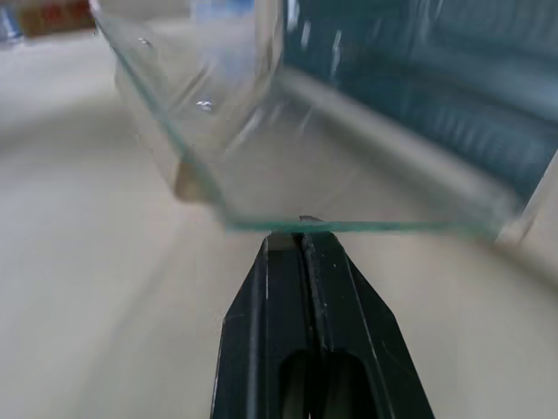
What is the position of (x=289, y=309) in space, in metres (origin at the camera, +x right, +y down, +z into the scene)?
(0.002, 0.017, 0.062)

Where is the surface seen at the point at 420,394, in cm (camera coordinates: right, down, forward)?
(2.2, 2.9, 5.6)

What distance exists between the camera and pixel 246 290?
70 mm

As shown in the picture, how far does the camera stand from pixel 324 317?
2.40 inches

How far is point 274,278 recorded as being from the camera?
68 millimetres

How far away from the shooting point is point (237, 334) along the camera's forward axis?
6.1 cm

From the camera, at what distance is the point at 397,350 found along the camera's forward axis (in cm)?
5.9

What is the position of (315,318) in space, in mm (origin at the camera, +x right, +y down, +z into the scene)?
(6, 19, 62)

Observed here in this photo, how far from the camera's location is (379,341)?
59 mm

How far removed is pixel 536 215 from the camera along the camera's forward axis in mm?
154

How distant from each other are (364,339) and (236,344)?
0.021 meters

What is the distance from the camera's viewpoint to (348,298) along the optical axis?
2.53 inches

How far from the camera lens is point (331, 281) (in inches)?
2.63
